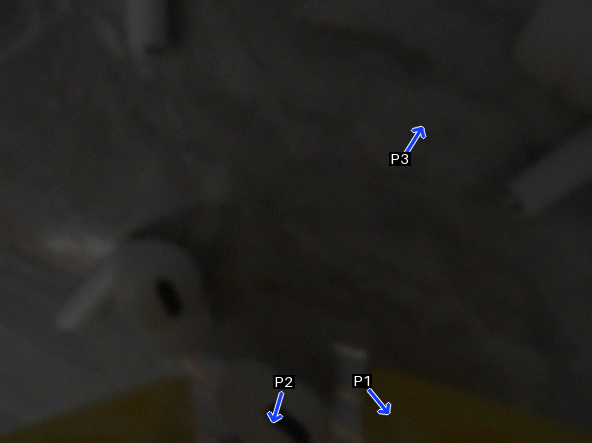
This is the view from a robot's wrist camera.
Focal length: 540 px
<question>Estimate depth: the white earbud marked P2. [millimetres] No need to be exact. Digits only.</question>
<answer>95</answer>
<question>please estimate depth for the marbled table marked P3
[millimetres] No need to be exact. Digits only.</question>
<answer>85</answer>
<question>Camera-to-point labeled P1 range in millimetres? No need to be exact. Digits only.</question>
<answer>79</answer>
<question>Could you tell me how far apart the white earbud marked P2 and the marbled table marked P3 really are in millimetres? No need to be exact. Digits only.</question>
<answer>56</answer>
